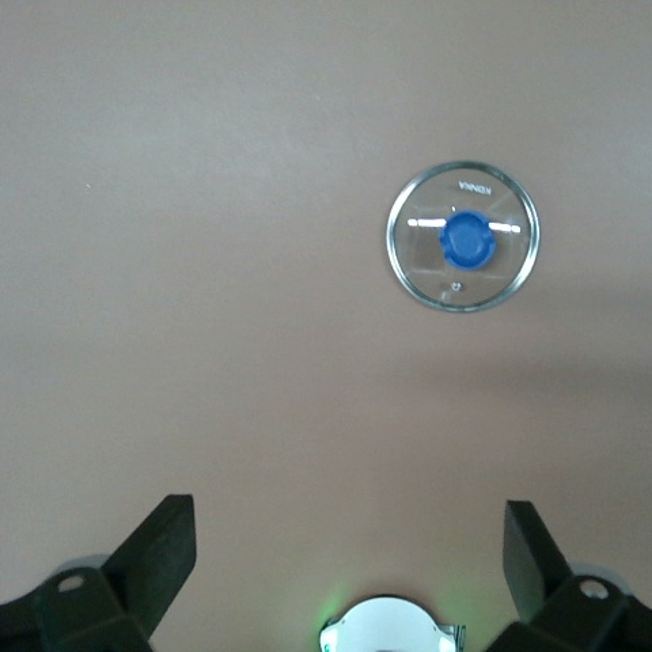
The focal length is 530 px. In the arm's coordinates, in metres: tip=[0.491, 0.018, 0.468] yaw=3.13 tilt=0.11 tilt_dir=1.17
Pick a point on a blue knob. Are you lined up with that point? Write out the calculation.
Blue knob: at (467, 241)
Going straight down, the gripper lands at: (391, 308)
Gap right in the picture ≈ 0.082 m
Gap up in the picture ≈ 0.080 m
Picture right, in the arm's axes = (cos(yaw), sin(yaw)) = (cos(3.13), sin(3.13)) = (-1.000, 0.012)
Picture up, in the arm's axes = (-sin(yaw), cos(yaw)) = (-0.012, -1.000)
Move = gap right · picture right + gap up · picture up = 0.082 · (-1.000, 0.012) + 0.080 · (-0.012, -1.000) = (-0.083, -0.079) m
New position = tip + move = (0.491, 0.018) + (-0.083, -0.079) = (0.408, -0.061) m
Length of the move = √((-0.083)² + (-0.079)²) = 0.115 m
Lined up (within 0.02 m)? 0.115 ≥ 0.02, so no
